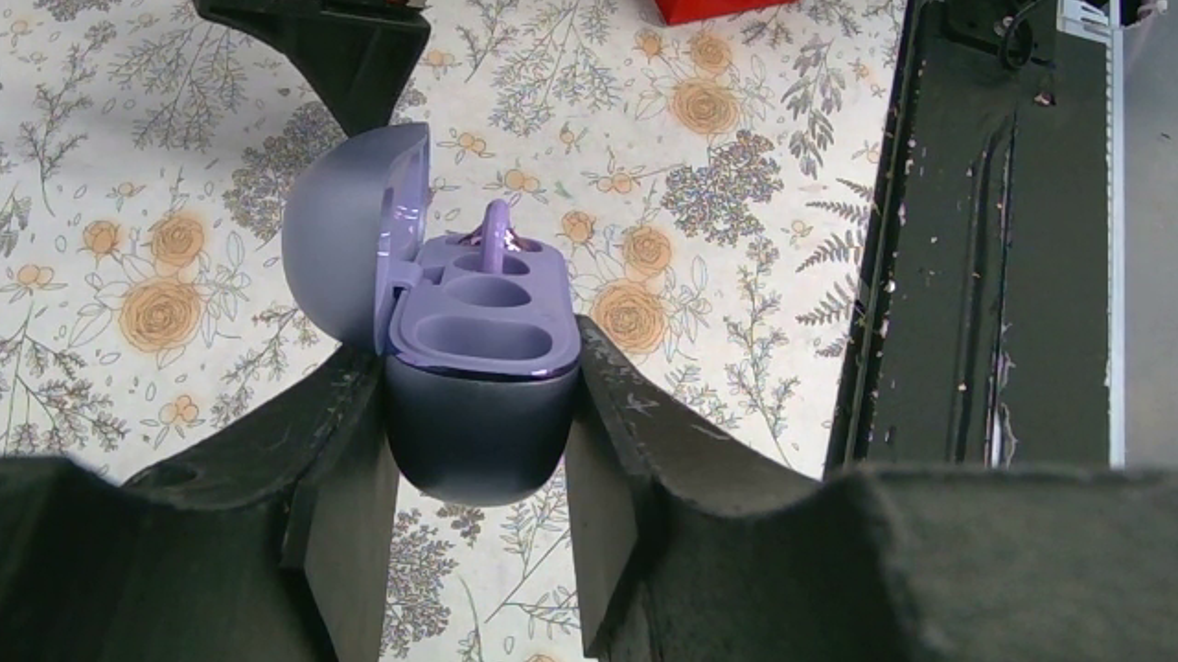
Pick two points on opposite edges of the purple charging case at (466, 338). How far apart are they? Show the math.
Actual size: about 5.9 cm
Edges: (344, 142), (550, 473)
Apparent size = sqrt((550 - 344)^2 + (473 - 142)^2) = 390 px
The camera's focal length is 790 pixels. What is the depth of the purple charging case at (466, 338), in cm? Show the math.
Distance = focal length * actual size / apparent size = 790 * 5.9 / 390 = 12.0 cm
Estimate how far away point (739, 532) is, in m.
0.044
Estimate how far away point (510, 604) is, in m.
0.350
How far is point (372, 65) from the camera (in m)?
0.365
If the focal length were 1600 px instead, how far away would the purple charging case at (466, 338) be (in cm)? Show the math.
Distance = focal length * actual size / apparent size = 1600 * 5.9 / 390 = 24.2 cm
